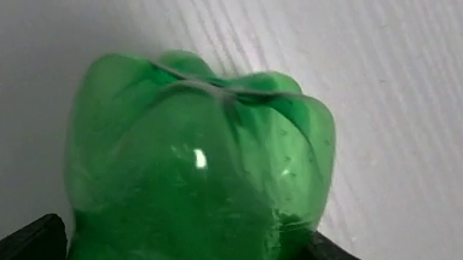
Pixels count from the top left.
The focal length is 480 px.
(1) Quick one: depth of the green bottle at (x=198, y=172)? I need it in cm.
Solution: 10.6 centimetres
